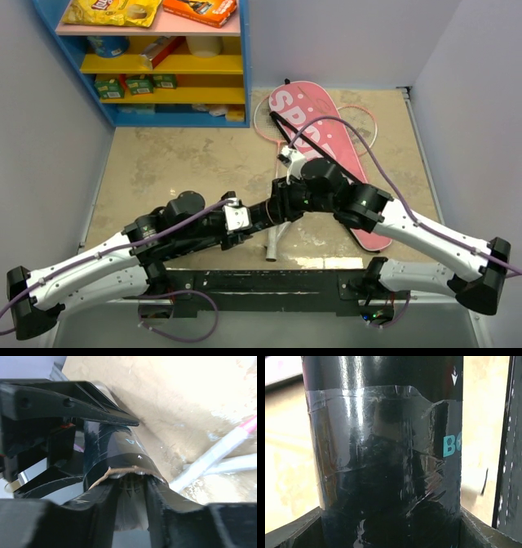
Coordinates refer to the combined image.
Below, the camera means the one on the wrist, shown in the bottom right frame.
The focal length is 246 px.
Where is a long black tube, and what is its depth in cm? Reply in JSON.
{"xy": [384, 459], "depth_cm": 8.3}
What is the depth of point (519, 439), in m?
0.320
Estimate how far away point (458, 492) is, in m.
0.107
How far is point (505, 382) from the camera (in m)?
0.351
